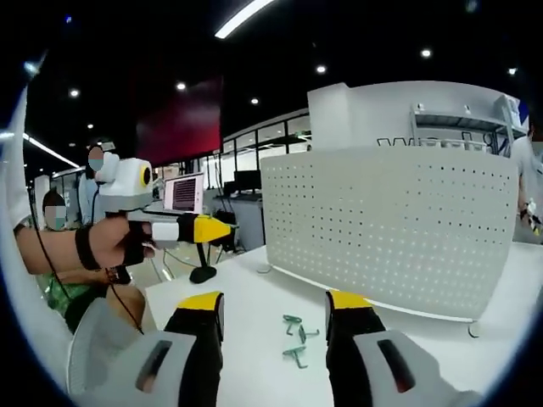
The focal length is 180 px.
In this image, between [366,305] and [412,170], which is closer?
[366,305]

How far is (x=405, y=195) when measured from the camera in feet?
0.928

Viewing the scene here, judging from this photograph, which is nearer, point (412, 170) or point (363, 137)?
point (412, 170)

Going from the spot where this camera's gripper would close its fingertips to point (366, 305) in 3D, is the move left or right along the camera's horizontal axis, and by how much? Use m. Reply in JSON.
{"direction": "right", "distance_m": 0.037}

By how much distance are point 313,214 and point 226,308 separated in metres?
0.331

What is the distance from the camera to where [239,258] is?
69.6 centimetres

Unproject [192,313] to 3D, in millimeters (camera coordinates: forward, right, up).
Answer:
(81, -46, -58)

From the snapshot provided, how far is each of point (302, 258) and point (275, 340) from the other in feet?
0.851

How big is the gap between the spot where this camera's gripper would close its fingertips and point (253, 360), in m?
0.254

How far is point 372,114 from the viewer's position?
7.163 feet

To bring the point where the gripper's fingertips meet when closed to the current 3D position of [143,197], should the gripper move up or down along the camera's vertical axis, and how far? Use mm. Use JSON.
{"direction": "up", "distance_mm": 71}

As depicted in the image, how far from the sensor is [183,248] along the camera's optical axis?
273.4 centimetres

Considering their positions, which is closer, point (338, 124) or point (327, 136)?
point (338, 124)

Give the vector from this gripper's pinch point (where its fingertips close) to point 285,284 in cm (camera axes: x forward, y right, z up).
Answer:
(37.4, 2.2, -16.7)

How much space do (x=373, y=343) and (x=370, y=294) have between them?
16.19 inches

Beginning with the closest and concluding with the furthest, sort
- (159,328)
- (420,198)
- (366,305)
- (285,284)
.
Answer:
(366,305) → (420,198) → (159,328) → (285,284)

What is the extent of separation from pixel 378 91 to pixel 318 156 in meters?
2.791

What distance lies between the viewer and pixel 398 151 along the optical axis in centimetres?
27.7

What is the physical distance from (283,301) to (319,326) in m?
0.125

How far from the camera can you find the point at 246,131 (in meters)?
4.811

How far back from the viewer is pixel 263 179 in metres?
0.563

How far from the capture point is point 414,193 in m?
0.269

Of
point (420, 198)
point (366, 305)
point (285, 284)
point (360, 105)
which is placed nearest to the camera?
point (366, 305)

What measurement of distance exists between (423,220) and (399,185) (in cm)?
8.8

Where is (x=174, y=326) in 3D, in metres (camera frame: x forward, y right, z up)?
(0.065, -0.050, -0.058)

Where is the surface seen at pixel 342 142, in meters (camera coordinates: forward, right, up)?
(2.415, 1.014, 1.000)

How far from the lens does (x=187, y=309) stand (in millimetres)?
84
